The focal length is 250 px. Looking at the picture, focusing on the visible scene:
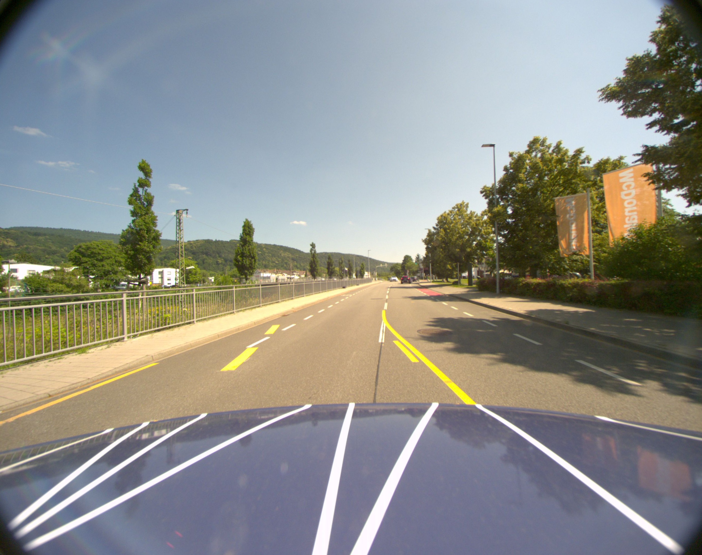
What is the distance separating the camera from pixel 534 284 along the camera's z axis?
13.1m

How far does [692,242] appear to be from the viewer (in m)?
7.00

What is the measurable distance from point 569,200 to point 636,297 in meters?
9.08

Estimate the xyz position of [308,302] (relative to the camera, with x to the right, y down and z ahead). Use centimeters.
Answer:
(-297, 152, 1676)

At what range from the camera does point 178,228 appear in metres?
26.0

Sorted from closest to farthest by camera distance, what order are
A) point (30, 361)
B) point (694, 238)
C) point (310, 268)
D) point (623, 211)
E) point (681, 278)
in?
point (30, 361)
point (694, 238)
point (681, 278)
point (623, 211)
point (310, 268)

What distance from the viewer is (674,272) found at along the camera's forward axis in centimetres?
843

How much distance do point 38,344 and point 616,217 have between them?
66.1 feet

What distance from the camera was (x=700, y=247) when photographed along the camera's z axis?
6996 mm

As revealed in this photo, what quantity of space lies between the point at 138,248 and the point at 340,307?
30.3 feet

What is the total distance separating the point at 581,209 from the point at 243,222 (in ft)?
66.4

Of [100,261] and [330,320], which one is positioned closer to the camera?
[330,320]

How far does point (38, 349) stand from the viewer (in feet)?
16.1

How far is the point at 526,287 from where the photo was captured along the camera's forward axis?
45.1ft

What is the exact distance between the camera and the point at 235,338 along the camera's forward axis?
7479 millimetres

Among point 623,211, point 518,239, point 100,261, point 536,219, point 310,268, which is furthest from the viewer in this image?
point 100,261

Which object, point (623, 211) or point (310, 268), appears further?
point (310, 268)

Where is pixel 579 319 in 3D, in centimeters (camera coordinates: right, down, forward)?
(712, 121, 772)

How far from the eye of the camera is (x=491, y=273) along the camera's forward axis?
67.8ft

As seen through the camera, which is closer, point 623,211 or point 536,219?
point 623,211

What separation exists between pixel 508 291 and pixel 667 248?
25.1 ft

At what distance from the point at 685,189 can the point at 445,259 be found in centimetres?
2445

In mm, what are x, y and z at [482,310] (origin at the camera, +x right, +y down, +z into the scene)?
(5921, 1353, 11226)
